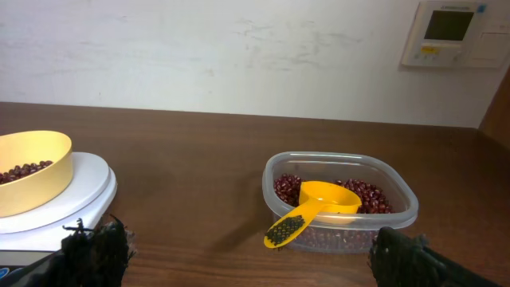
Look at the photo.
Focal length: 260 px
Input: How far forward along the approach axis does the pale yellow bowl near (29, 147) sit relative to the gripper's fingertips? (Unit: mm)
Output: The approach depth from the fingertips to the pale yellow bowl near (29, 147) is about 227 millimetres.
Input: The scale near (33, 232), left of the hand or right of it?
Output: From the hand's current position, the scale near (33, 232) is to the left.
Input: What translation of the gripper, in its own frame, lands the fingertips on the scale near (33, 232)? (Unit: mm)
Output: The hand-frame displacement from the fingertips to the scale near (33, 232) is 232 millimetres left, 126 millimetres down and 133 millimetres forward.
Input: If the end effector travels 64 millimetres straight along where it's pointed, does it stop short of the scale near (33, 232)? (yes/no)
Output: Yes.
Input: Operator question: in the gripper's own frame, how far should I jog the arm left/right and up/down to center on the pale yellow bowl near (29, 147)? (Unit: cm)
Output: To line the gripper up with the pale yellow bowl near (29, 147) in its own frame, it should move 29.3 centimetres left and 7.2 centimetres down.
